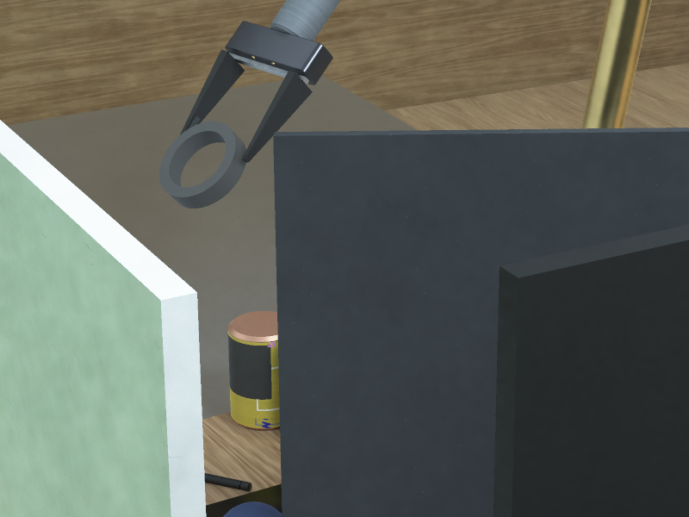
From where the picture was taken, pixel (245,339) is about 2.06 metres away.
The z-distance from the camera to the can at (254,370) is 2.07 metres.
Looking at pixel (608,212) and pixel (102,403), the one further back is pixel (608,212).
Pixel (586,479) has a depth from the camera of 1.18 metres.
Along the camera's viewing axis, pixel (393,482) is 1.71 metres out.
As the crow flies, the can at (254,370) to pixel (608,212) is 0.57 metres.
Of pixel (220,154) and pixel (603,160), the lower depth value goes to pixel (603,160).
The estimated distance from pixel (586,479) to pixel (245,339) is 0.92 metres.
